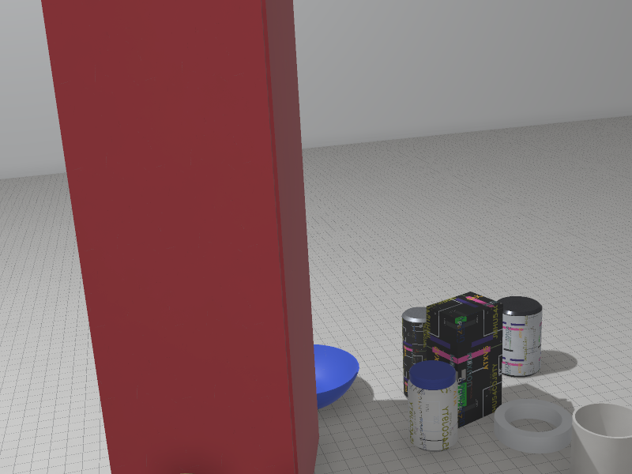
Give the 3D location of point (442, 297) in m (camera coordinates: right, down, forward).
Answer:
(0.251, 0.120, 1.588)

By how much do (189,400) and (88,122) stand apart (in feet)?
1.004

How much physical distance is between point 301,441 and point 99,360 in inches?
9.55

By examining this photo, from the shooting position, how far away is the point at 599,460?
936mm

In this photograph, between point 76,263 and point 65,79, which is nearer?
point 65,79

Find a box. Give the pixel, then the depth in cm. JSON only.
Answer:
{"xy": [469, 350], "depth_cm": 109.6}

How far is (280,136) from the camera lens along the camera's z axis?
80.6 cm

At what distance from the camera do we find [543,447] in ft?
3.431

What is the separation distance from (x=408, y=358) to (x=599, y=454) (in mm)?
323

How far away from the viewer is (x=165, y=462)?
0.876 metres

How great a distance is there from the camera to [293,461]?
0.862m

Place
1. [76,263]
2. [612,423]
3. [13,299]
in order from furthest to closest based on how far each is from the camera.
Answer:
[76,263], [13,299], [612,423]

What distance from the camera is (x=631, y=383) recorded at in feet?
3.984

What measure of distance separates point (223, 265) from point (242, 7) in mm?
249

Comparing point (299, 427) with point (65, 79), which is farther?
point (299, 427)

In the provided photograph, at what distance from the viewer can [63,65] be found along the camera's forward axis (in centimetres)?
75.5

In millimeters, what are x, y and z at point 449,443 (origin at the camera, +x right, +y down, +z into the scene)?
(177, 273, 1062)

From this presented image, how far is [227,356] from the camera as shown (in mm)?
831
